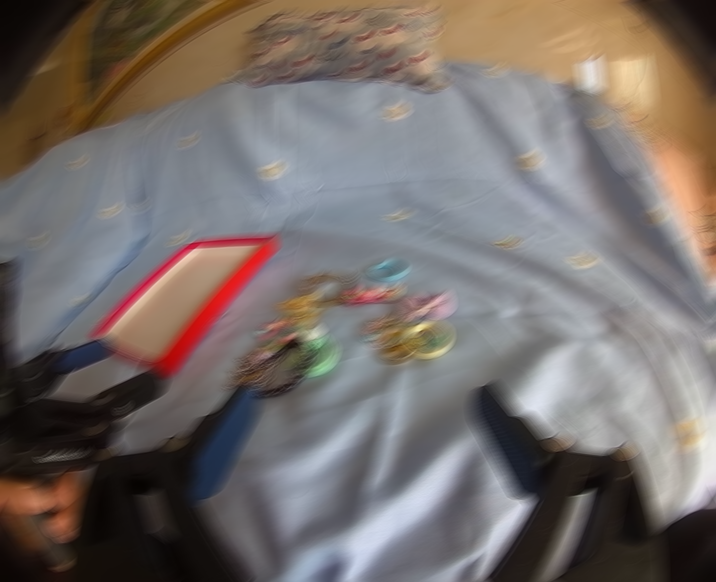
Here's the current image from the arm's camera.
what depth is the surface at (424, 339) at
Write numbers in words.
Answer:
twenty-five centimetres
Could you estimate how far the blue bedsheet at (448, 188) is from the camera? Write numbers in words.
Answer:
fifty-one centimetres
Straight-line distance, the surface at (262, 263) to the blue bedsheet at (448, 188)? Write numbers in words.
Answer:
thirty-nine centimetres
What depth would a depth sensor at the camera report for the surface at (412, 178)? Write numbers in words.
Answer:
fifty-four centimetres
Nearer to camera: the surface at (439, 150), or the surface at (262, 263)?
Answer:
the surface at (262, 263)
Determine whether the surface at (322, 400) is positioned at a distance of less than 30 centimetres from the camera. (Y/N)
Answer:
Y
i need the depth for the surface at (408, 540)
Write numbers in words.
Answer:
eleven centimetres
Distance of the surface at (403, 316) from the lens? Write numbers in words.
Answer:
twenty-eight centimetres
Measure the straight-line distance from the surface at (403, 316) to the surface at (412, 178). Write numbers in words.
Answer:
thirty-eight centimetres
